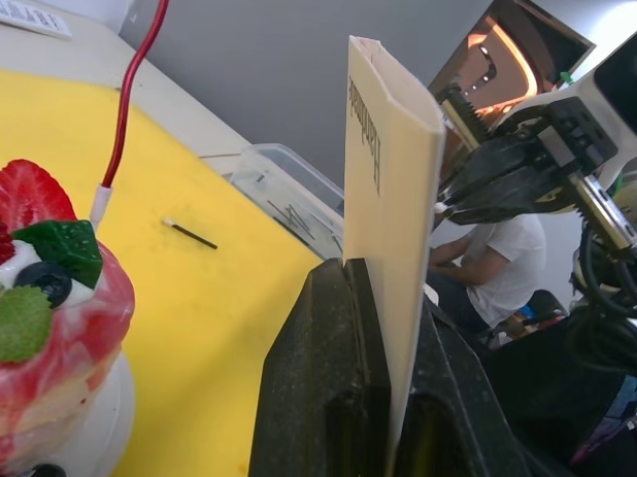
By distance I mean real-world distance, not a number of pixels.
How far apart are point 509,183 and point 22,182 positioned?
0.611ft

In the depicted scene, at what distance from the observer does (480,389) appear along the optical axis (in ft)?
0.197

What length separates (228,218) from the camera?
39.4 centimetres

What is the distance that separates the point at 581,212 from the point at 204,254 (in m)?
0.255

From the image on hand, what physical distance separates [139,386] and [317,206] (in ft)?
1.000

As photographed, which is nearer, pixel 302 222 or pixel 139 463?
pixel 139 463

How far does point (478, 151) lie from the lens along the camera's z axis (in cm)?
17.0

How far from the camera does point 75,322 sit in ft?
0.409

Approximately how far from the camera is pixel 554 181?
185 mm

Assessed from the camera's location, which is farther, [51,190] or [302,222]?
[302,222]

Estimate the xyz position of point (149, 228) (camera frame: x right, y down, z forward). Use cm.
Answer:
(-12.8, -0.8, 30.8)

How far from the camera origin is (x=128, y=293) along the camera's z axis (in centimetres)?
15.2

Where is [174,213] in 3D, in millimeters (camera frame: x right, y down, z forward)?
(-123, -21, 346)

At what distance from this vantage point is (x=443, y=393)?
0.058 meters

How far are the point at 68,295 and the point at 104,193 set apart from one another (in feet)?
0.141

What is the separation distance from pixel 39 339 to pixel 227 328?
0.167m

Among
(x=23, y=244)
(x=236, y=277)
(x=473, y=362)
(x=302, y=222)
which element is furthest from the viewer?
(x=302, y=222)

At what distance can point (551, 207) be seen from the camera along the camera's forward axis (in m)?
0.197

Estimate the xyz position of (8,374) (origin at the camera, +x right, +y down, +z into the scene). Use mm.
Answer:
(-81, 36, 105)

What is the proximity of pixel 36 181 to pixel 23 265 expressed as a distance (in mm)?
38

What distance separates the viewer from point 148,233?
30.1 centimetres

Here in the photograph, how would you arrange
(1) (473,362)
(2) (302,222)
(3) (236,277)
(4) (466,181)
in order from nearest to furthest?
(1) (473,362), (4) (466,181), (3) (236,277), (2) (302,222)

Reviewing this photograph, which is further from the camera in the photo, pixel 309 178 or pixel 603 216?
pixel 309 178
